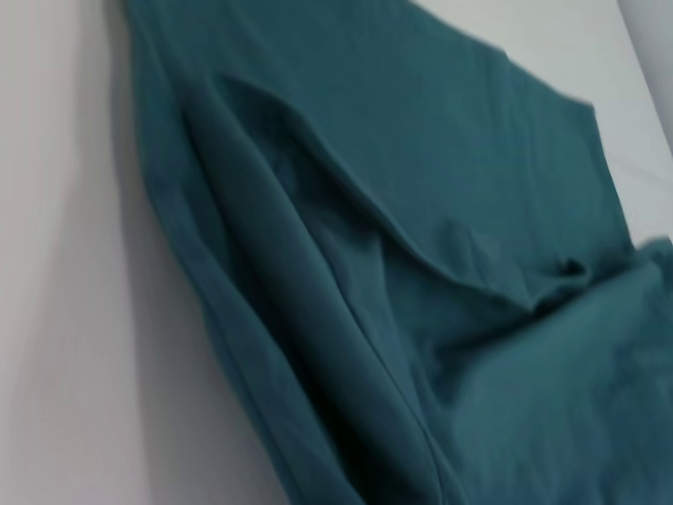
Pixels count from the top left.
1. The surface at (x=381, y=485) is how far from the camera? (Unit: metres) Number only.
0.288
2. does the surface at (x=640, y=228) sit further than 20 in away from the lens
yes
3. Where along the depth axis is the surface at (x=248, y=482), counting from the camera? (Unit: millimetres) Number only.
245
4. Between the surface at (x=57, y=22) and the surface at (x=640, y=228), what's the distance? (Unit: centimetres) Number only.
59.6
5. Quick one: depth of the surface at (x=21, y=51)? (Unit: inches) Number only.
9.7
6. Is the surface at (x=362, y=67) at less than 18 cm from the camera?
no
